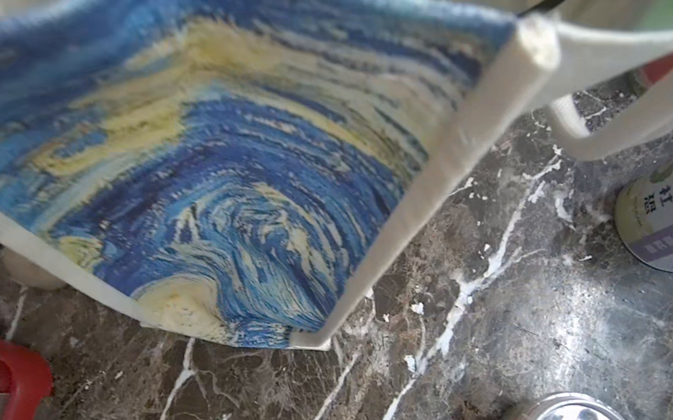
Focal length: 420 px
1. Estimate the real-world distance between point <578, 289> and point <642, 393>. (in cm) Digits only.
7.8
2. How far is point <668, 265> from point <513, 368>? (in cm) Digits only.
13.2
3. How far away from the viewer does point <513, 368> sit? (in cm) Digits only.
31.6
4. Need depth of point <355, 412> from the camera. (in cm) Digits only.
30.8
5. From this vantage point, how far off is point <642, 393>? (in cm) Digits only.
30.8
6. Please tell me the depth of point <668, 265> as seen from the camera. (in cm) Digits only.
32.4
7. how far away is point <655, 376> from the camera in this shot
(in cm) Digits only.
31.2
